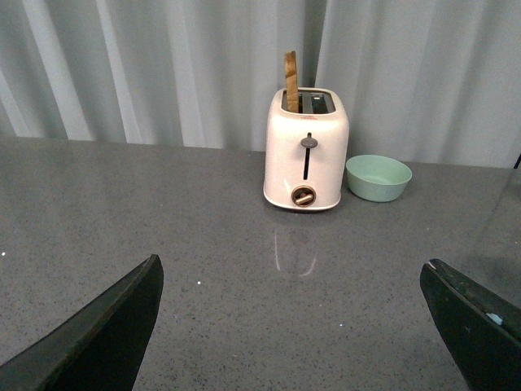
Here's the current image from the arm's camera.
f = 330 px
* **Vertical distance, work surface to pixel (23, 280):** 0 centimetres
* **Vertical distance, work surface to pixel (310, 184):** 7 centimetres
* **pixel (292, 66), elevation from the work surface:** 23 centimetres
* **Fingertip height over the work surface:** 24 centimetres
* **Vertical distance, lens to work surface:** 31 centimetres
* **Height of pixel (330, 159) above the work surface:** 11 centimetres
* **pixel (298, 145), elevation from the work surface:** 13 centimetres
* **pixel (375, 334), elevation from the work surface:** 0 centimetres
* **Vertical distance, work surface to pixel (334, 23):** 28 centimetres
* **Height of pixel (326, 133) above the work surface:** 15 centimetres
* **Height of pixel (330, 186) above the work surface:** 6 centimetres
